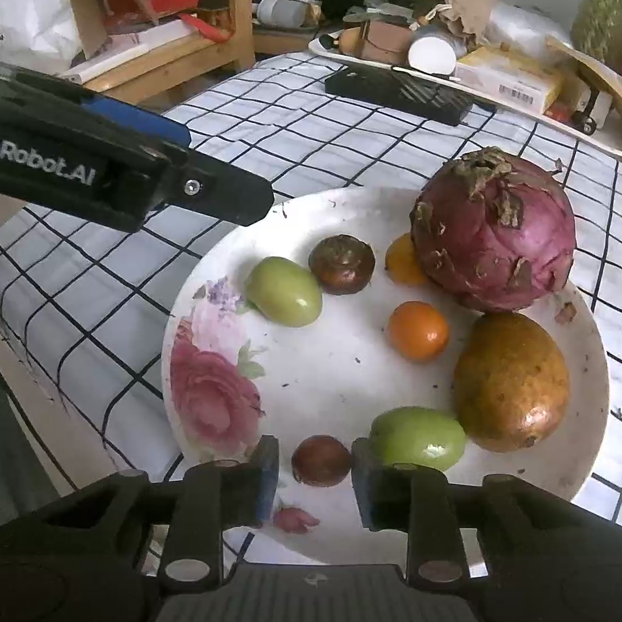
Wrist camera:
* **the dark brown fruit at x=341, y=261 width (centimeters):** 3.4
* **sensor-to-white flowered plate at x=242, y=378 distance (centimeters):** 19.6
